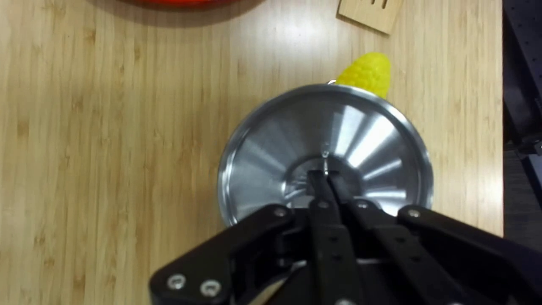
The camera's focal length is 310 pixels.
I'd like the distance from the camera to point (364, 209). 12.4 cm
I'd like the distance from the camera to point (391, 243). 9.5 cm
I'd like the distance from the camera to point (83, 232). 26.3 cm
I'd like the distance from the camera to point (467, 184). 31.5 cm
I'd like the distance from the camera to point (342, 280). 7.7 cm
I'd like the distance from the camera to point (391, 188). 17.2 cm
